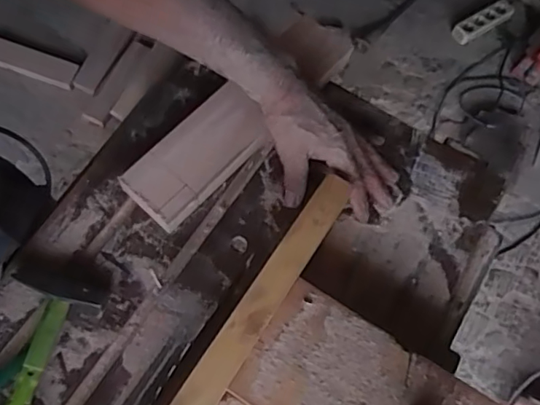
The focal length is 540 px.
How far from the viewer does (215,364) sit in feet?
1.513

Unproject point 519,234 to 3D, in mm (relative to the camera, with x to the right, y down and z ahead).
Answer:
(660, 84, 1471)

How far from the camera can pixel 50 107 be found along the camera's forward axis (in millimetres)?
1463

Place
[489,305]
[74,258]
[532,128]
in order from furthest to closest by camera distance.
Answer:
[532,128], [489,305], [74,258]

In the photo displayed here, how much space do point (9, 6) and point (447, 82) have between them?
131.0 cm

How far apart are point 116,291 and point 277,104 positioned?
0.243 metres

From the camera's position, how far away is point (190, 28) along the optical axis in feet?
1.517

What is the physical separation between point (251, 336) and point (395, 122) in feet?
0.992

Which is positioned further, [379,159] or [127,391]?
[379,159]

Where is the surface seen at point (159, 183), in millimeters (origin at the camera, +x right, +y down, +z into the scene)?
(-112, -19, 537)

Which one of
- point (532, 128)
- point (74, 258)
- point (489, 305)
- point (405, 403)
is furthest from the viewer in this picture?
point (532, 128)

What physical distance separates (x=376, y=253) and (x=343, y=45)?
0.234 m

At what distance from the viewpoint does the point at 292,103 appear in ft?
1.704

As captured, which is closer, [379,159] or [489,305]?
[379,159]

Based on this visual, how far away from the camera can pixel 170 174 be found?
0.542 m

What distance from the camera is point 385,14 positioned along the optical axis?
1680 mm

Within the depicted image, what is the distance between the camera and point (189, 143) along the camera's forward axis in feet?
1.826

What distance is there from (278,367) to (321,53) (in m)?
0.343

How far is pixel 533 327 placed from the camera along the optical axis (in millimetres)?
1395

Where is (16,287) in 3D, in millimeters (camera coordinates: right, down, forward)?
(-250, 84, 518)

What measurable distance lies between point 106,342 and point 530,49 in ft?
4.951

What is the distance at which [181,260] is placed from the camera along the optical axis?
54.8 cm
